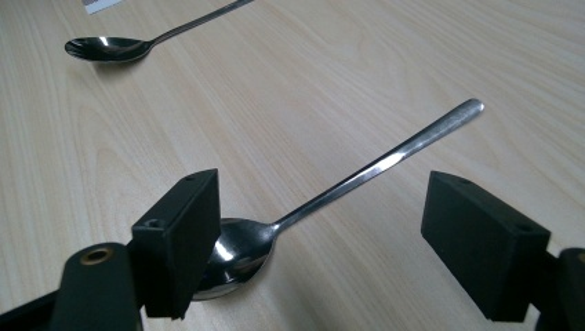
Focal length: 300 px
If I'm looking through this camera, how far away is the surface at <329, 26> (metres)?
about 0.211 metres
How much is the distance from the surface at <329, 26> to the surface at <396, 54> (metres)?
about 0.053 metres
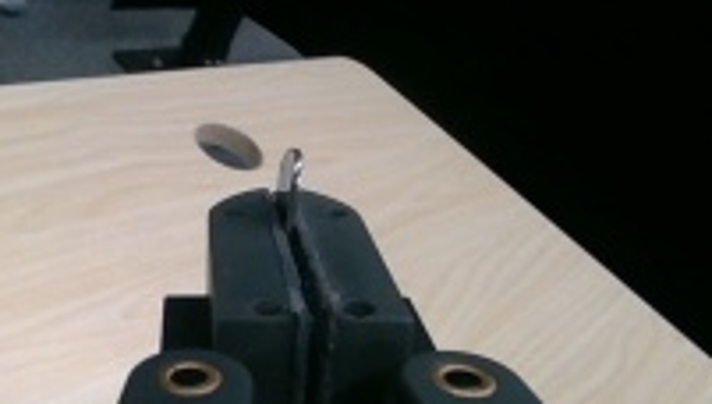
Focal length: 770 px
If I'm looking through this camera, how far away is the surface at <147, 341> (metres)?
about 0.347 metres
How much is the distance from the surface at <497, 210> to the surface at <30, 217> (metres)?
about 0.384 metres
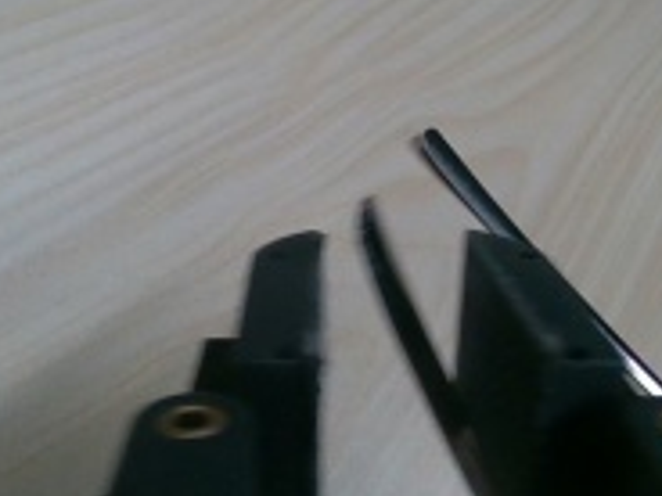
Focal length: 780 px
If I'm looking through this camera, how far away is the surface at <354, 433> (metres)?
about 0.158 metres
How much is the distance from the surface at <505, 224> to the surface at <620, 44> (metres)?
about 0.134 metres
